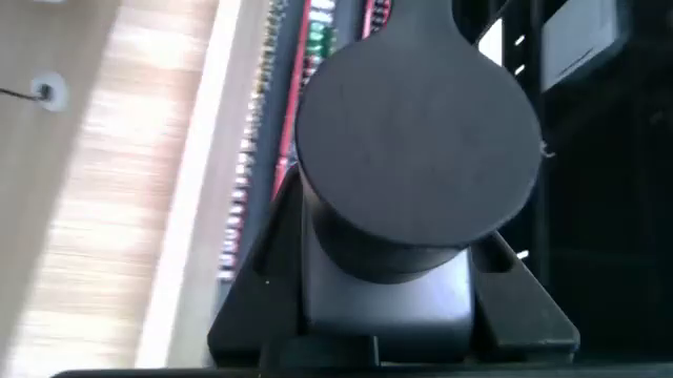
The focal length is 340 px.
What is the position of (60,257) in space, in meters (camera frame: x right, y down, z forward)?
(-0.416, 0.104, 0.510)

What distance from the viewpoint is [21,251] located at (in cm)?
50.5

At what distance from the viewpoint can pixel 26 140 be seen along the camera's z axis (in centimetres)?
48.2

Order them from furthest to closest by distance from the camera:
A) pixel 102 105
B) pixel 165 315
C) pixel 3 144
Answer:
pixel 102 105 → pixel 3 144 → pixel 165 315

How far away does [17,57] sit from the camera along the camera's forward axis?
1.459 ft

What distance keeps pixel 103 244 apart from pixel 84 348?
0.148m

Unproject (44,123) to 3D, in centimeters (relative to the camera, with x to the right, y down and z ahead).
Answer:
(-43.9, -9.9, 50.8)

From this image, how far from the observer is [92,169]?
54.7 centimetres

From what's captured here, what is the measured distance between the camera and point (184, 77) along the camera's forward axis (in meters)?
0.609

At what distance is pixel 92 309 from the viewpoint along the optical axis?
1.634ft

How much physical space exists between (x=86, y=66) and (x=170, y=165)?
9.08 inches

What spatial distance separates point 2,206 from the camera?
1.517 ft

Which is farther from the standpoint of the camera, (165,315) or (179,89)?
(179,89)

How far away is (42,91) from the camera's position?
492mm

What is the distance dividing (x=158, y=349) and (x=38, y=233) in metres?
0.337

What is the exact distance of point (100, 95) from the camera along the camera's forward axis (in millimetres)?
579

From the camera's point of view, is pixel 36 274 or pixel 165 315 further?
pixel 36 274

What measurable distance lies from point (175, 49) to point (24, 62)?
22.3 cm

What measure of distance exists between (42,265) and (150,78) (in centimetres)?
34.2

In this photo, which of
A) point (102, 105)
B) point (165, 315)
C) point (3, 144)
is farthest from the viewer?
point (102, 105)

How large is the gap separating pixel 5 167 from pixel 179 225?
29.3 cm

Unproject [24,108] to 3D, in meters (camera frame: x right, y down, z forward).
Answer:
(-0.432, -0.112, 0.468)
